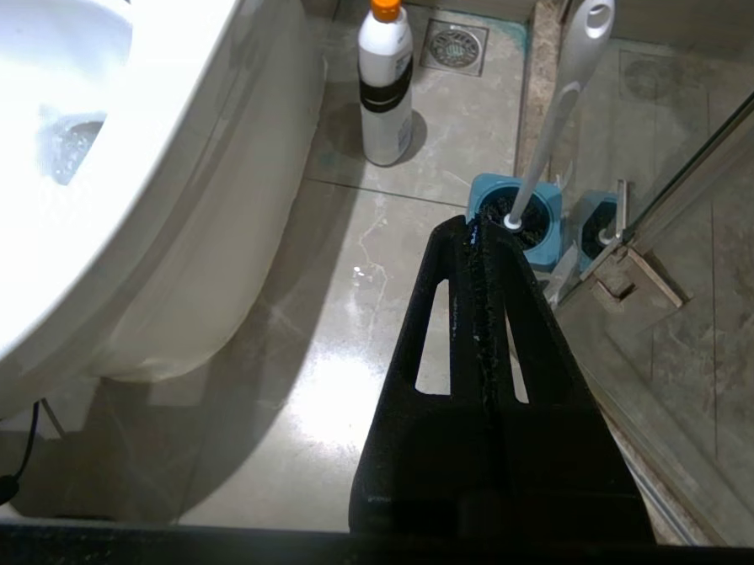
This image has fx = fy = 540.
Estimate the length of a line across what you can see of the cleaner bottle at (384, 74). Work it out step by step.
True size ≈ 6.2 cm
Opposite edges: (359, 74), (411, 74)
Size in the image = 411 - 359 = 52 px
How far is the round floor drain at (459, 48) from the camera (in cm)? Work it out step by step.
True size ≈ 7.8 cm
Opposite edges: (430, 48), (478, 48)
Size in the image = 478 - 430 = 48 px
Depth = focal length · true size / size in the image = 540 · 7.8 / 48 = 87.8 cm
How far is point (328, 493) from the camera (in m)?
0.617
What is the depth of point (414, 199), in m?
0.759
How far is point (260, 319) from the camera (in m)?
0.684
